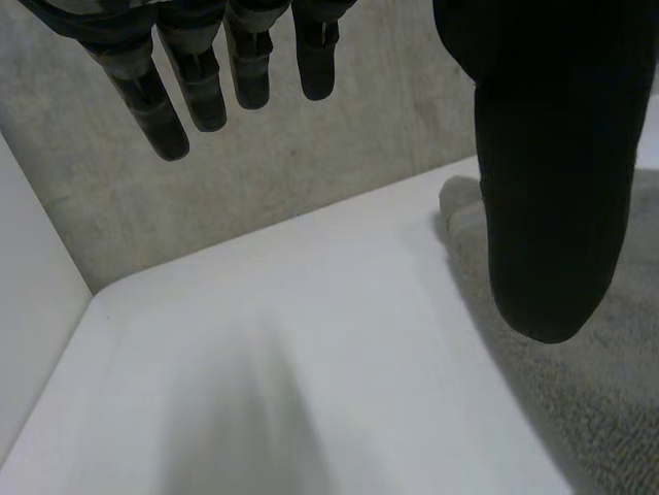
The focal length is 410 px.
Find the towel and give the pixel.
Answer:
(609, 371)

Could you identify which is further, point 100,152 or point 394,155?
point 394,155

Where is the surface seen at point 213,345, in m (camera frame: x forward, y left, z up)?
(0.383, 0.111, -0.090)

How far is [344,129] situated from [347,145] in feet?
0.088

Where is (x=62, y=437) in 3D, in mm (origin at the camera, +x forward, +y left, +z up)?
(315, 211, -147)

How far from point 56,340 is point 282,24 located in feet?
1.648

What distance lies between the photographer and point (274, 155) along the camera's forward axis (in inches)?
24.76

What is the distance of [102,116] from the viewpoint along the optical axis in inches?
21.34

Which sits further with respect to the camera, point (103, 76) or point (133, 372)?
point (103, 76)

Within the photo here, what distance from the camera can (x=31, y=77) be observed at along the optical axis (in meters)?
0.506

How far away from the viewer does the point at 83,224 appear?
1.892 ft

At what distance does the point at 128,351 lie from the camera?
0.414m

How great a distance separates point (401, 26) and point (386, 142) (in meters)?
0.178

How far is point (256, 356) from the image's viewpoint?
34.7 cm

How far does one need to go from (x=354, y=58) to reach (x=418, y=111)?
14.1 cm

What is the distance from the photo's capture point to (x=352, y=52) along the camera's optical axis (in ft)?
2.023

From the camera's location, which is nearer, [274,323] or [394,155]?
[274,323]

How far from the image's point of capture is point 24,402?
35.8 centimetres
